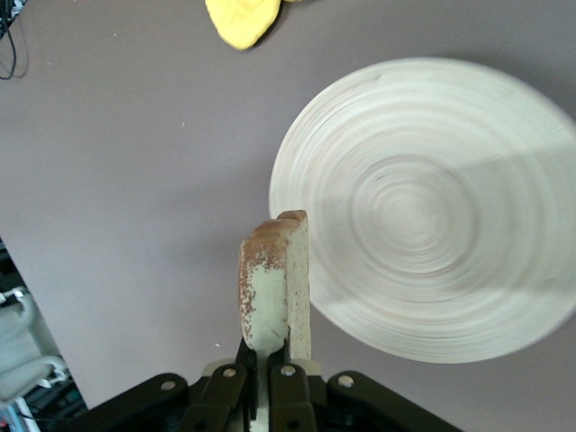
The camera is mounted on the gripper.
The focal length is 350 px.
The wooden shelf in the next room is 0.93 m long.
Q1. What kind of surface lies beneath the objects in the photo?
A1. They are on a smooth, plain grey surface.

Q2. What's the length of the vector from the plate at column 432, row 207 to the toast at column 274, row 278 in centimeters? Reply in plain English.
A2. The actual distance between the plate at column 432, row 207 and the toast at column 274, row 278 is close to 25.4 centimeters.

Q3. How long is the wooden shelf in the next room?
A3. 0.93 m

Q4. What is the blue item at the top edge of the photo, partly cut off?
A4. The item cut off at the top edge is yellow, not blue.

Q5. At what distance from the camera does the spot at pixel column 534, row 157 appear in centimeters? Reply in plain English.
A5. The estimated depth of the spot at pixel column 534, row 157 from the camera is 27.2 centimeters.

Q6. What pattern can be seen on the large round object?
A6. It has concentric rings, like brushed circles, in white and cream tones.

